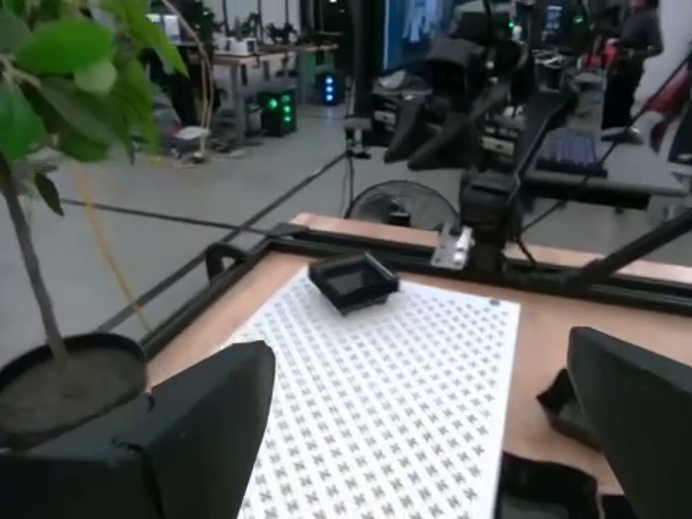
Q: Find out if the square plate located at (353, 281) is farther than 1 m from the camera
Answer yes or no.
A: No.
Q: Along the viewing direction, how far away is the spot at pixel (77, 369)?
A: Approx. 0.43 m.
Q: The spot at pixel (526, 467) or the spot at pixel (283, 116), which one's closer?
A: The spot at pixel (526, 467).
